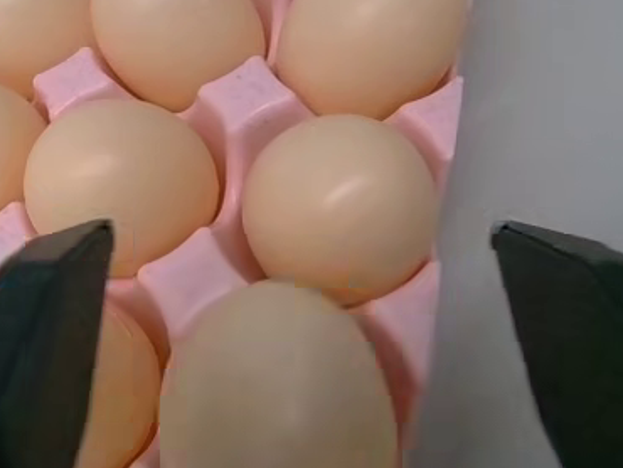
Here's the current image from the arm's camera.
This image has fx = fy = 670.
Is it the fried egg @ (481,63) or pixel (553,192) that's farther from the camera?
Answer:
I can't find the fried egg in this picture.
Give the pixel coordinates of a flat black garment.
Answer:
I don't see the flat black garment anywhere in the frame.
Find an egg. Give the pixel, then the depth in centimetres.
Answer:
(278,426), 9.2 centimeters
